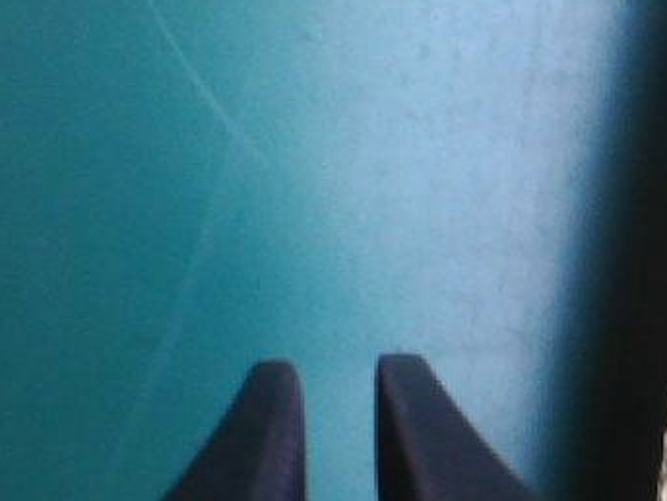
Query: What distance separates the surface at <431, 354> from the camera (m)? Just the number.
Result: 0.284
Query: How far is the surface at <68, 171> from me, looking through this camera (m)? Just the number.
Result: 0.273
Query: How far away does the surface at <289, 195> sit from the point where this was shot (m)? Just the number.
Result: 0.278
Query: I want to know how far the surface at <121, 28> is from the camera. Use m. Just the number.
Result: 0.271
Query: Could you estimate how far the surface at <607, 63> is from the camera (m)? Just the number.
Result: 0.283
